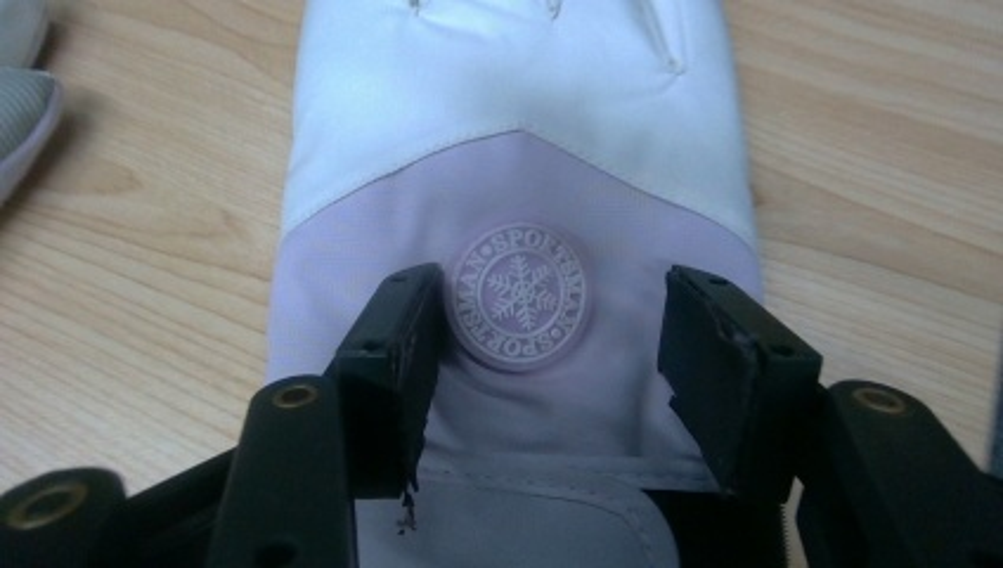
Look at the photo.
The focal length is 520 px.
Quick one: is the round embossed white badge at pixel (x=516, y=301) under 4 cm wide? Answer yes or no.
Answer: yes
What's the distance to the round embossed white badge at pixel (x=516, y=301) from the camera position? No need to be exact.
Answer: The camera is 10 cm from the round embossed white badge at pixel (x=516, y=301).
